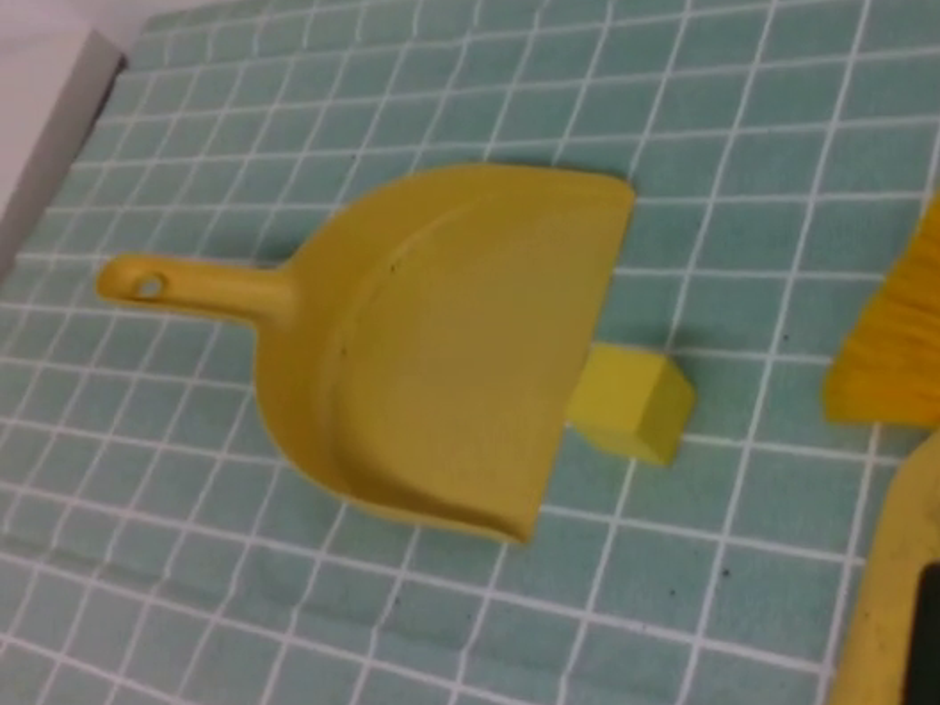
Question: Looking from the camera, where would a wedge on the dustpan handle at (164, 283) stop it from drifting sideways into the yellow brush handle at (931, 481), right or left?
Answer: Right.

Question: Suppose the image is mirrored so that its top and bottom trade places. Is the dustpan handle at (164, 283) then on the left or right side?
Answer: Left.

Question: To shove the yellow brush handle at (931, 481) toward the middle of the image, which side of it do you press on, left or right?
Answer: Right.

